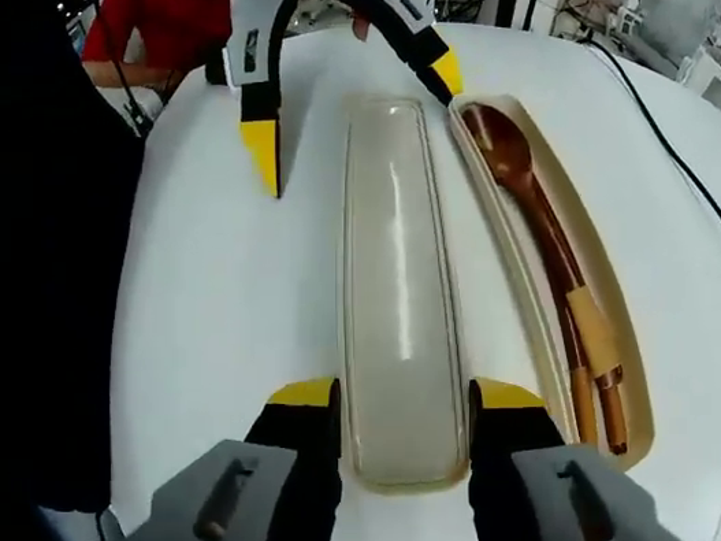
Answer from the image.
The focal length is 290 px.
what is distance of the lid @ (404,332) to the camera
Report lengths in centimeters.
12.9 cm
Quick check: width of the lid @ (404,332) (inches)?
2.0 in
